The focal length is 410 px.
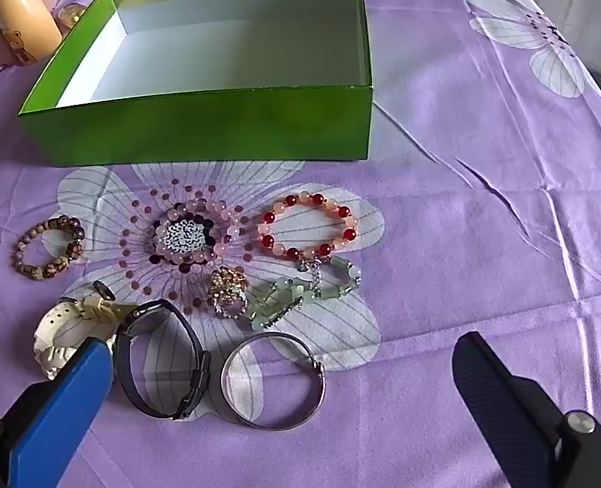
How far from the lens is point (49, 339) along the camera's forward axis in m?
0.235

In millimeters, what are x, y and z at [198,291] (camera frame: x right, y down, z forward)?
(-66, 31, 259)

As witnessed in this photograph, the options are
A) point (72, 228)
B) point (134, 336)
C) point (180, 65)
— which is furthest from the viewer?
point (180, 65)

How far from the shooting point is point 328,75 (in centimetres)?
33.6

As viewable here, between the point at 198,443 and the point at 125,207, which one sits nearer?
the point at 198,443

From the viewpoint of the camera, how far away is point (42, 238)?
28.6cm

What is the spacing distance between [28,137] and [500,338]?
455 millimetres

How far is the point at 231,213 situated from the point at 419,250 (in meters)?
0.130

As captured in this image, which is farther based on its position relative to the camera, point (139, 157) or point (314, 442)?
point (139, 157)

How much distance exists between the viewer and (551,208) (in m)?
0.265

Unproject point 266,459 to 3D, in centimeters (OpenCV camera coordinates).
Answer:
(-1.8, 12.3, 20.8)

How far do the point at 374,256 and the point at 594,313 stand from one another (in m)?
0.166

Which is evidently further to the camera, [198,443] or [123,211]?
[123,211]

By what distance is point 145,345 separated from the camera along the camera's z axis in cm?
24.3

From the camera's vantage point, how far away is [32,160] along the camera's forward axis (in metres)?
0.326

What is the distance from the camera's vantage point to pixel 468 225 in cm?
26.6

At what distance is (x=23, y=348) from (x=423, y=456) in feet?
0.920

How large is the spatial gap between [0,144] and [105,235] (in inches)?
8.40

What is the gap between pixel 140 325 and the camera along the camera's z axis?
24.9cm

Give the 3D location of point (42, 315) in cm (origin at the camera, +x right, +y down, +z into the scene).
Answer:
(-19.0, 5.6, 25.5)

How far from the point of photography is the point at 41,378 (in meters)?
0.233

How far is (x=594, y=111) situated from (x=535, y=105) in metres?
0.073

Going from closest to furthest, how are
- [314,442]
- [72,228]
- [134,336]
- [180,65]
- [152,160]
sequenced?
[314,442], [134,336], [72,228], [152,160], [180,65]
